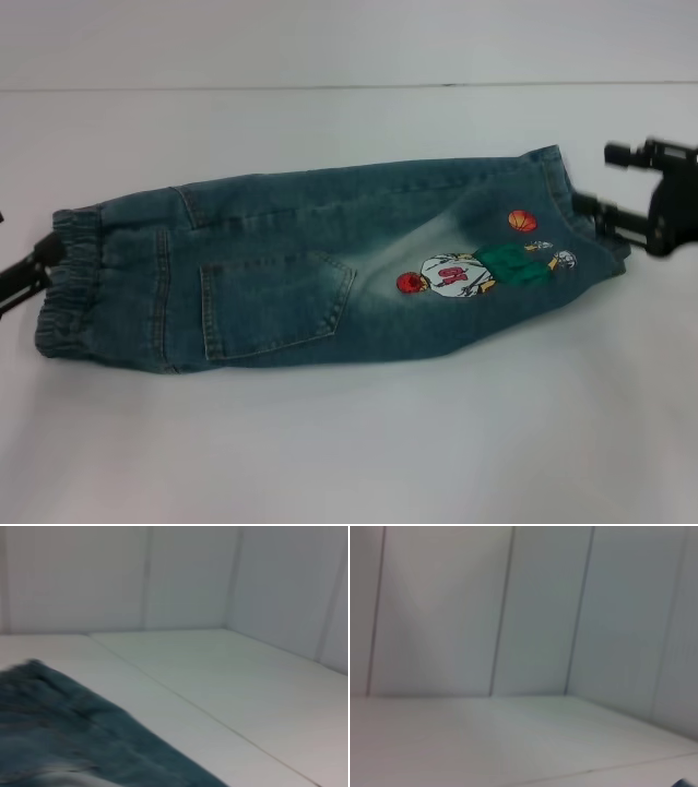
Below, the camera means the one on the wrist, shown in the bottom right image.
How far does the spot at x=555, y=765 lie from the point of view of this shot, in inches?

25.5 inches.

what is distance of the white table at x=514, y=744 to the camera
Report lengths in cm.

73.0 centimetres.

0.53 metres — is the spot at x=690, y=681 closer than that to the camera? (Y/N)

N.

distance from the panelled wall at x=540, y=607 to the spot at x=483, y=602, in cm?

23.8 centimetres.

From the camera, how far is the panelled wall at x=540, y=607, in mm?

1225 millimetres.

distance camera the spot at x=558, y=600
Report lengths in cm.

126.7 centimetres.

